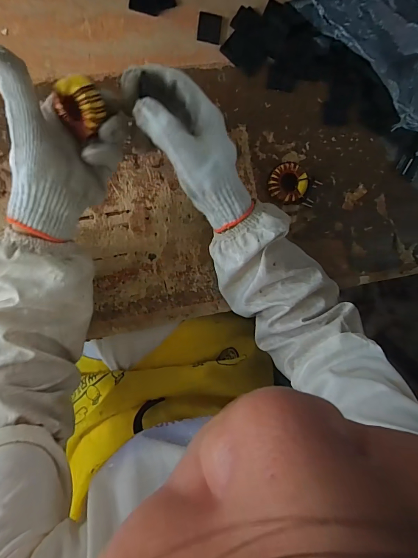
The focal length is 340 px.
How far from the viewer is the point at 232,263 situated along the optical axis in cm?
36.0

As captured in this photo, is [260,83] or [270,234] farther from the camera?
[260,83]

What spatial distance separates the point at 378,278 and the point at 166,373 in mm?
313

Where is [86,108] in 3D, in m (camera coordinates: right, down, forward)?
(-0.103, -0.143, 0.281)

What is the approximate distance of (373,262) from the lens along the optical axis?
1.514 feet

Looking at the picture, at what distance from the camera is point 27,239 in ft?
1.004

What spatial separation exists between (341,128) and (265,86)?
115mm

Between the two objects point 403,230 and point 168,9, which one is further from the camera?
point 403,230

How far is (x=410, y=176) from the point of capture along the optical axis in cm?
44.9

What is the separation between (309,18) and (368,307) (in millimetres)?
407

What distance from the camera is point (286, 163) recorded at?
1.361 ft

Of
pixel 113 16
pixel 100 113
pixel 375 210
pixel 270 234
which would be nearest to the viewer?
pixel 100 113

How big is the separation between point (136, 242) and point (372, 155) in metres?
0.332

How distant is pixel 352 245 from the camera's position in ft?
1.503

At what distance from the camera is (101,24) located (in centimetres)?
39.8

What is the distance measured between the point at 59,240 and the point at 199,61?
282 mm

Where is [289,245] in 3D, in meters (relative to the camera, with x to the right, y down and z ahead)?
(0.093, -0.038, 0.385)

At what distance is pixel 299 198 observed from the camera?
0.419 metres

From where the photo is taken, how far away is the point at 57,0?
39.1 cm

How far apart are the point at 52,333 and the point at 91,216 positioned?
0.147 m

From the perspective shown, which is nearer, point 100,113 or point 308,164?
point 100,113

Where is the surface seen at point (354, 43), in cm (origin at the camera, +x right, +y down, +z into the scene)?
(17.5, -28.2, 40.3)

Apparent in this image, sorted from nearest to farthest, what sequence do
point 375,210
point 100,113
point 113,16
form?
point 100,113, point 113,16, point 375,210
